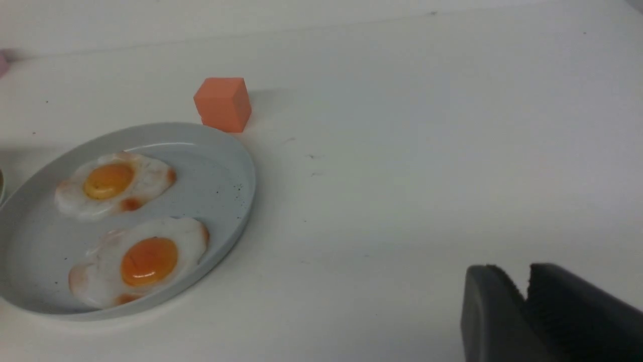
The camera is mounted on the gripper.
What depth would a depth sensor at the camera report for the spot at pixel [40, 156] in cm? Reply in plain English.
Looks like 41.7cm.
Give me the depth of the spot at pixel [190, 231]. In cm, please. Reply in plain English.
Roughly 31.0cm from the viewpoint.
Distance between the spot at pixel [213, 63] and the spot at pixel [58, 91] please
In cm, please. Reply in plain English.
It comes to 16.9cm.
